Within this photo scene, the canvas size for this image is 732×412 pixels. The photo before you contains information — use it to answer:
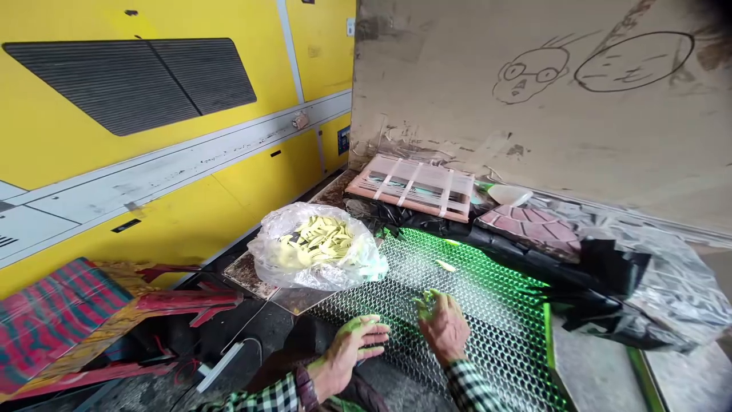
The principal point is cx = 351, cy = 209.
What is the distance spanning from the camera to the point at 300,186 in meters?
1.50

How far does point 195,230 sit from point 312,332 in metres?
0.88

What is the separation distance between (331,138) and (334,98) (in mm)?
350

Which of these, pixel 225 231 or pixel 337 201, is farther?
pixel 225 231

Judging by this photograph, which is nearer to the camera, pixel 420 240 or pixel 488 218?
pixel 488 218

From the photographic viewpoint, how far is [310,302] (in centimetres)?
41.7

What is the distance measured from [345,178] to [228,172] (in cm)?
64.2

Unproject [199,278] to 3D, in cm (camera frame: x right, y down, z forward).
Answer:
(-95.6, 57.5, 113.5)

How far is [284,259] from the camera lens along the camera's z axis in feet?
1.46

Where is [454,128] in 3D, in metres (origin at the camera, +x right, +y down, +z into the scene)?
(0.261, -0.271, 0.452)

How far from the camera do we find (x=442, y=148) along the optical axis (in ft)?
1.68

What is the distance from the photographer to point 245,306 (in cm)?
116.2

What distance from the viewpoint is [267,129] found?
3.148ft

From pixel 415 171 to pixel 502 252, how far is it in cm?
33.2

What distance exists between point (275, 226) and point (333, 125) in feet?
4.22

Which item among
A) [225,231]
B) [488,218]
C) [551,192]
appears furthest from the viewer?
[225,231]

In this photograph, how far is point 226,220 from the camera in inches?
41.68

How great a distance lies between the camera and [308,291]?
0.43 m

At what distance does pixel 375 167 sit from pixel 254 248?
16.74 inches

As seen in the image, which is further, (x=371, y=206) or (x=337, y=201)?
(x=337, y=201)

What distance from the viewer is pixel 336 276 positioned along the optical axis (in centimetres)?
38.3

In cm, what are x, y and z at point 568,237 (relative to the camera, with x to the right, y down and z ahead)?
(45.6, 7.7, 37.6)

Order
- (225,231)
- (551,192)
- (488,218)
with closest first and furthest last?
(488,218)
(551,192)
(225,231)
